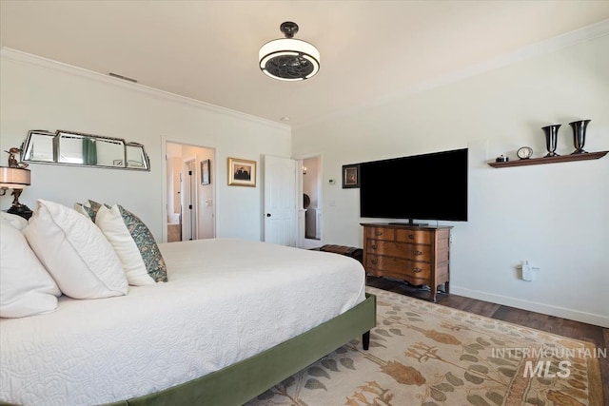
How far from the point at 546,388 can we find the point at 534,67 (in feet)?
9.59

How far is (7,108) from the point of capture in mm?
2893

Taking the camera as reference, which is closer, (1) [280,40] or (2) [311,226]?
(1) [280,40]

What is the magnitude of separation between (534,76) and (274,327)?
11.4 feet

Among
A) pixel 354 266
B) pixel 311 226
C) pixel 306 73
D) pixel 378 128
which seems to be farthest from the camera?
pixel 311 226

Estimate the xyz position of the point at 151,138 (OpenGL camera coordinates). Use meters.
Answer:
(-2.15, 0.91, -3.86)

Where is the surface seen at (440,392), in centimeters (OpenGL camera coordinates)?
(80, -112, -162)

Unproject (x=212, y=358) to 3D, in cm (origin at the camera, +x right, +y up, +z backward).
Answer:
(-40, -69, -121)

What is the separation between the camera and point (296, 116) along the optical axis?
5008mm

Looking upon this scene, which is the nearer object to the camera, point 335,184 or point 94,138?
point 94,138

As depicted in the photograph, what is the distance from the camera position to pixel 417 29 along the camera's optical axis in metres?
2.49

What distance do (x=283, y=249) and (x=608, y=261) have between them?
2897 millimetres

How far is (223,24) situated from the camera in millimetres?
2412

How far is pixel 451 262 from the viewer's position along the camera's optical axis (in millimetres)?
3434

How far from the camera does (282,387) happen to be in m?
1.66

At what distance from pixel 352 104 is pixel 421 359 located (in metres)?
3.65

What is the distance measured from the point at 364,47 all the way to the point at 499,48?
1391 mm

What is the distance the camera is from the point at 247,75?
3.38 meters

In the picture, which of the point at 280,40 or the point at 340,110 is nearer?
the point at 280,40

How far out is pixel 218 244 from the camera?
8.95 feet

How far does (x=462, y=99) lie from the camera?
332 cm

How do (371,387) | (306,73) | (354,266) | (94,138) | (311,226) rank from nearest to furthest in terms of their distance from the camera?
(371,387), (354,266), (306,73), (94,138), (311,226)

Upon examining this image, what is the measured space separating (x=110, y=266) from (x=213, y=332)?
52 cm
